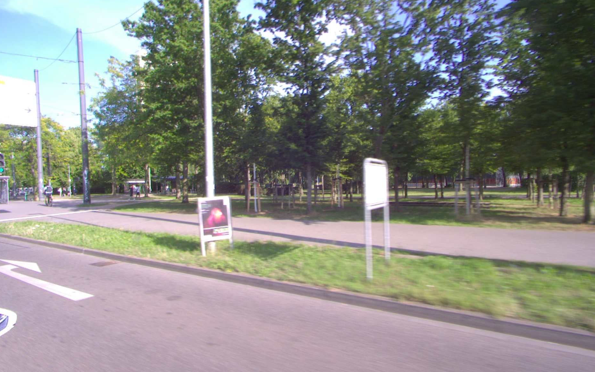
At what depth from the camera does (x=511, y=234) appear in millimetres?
7539

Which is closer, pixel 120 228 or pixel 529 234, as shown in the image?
pixel 529 234

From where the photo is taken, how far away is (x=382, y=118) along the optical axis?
10654 millimetres

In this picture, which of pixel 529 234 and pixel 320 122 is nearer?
pixel 529 234

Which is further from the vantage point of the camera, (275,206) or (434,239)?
(275,206)

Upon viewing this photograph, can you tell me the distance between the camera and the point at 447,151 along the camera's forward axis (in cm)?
2406

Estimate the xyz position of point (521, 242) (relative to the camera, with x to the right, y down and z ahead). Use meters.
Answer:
(4.77, 1.15, 6.73)

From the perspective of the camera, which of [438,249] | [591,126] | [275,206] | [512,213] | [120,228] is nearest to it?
[438,249]

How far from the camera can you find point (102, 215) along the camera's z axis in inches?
626

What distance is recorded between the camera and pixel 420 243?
6971mm

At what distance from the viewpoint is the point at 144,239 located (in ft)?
27.4

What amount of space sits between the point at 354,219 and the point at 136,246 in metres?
6.95

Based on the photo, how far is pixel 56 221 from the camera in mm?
13741

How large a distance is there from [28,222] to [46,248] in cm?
654

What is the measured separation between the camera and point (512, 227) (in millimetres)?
8616

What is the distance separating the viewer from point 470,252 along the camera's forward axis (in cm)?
601

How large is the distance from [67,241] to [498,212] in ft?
50.0

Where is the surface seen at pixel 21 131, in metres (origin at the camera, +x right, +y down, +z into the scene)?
(-34.64, -6.55, 39.42)

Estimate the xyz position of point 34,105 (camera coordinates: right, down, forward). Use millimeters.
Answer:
(-11805, -3495, 14129)

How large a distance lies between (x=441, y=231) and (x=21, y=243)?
39.5 ft

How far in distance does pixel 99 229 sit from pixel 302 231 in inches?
269

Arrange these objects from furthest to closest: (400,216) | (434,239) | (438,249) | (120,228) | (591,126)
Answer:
(400,216) > (120,228) > (591,126) > (434,239) > (438,249)

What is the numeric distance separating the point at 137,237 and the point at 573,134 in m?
12.3
